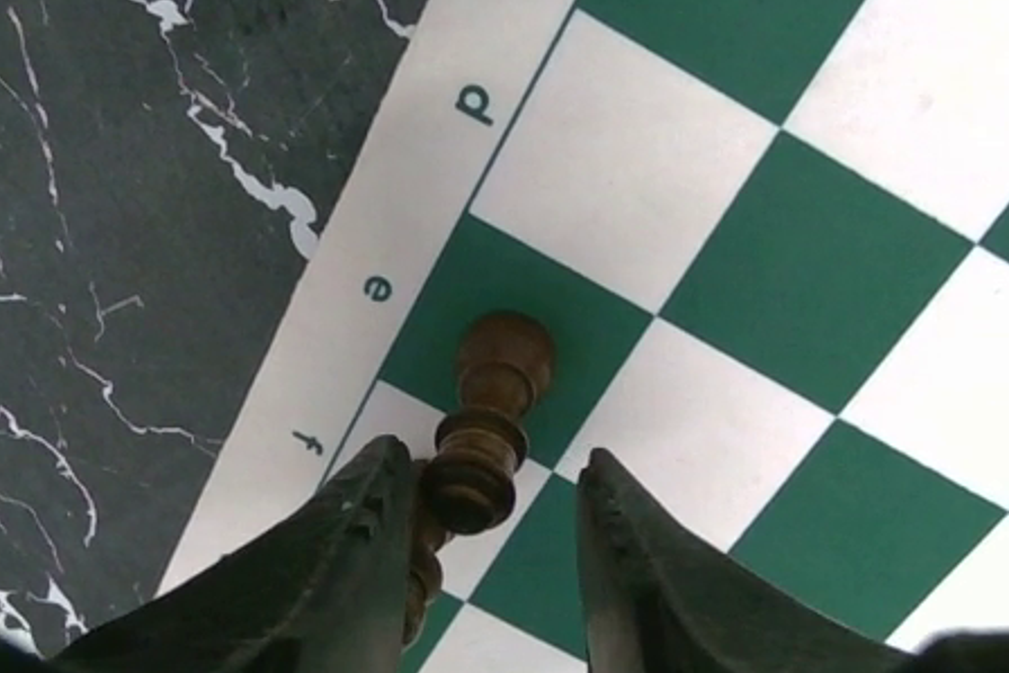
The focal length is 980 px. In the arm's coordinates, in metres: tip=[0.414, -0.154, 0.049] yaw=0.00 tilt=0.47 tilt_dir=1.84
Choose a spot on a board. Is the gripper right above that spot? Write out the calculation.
Board: pixel (931, 111)
Spot straight below the gripper: (489, 462)
Gap right in the picture ≈ 0.063 m
Gap up in the picture ≈ 0.050 m
Picture right, in the arm's axes = (cos(yaw), sin(yaw)) = (cos(0.00), sin(0.00)) = (1.000, 0.000)
Picture up, in the arm's axes = (-sin(yaw), cos(yaw)) = (0.000, 1.000)
Move = gap right · picture right + gap up · picture up = 0.063 · (1.000, 0.000) + 0.050 · (0.000, 1.000) = (0.063, 0.050) m
New position = tip + move = (0.414, -0.154) + (0.063, 0.050) = (0.477, -0.104) m
Distance to move = √(0.063² + 0.050²) = 0.080 m
Lined up (within 0.02 m)? 0.080 ≥ 0.02, so no
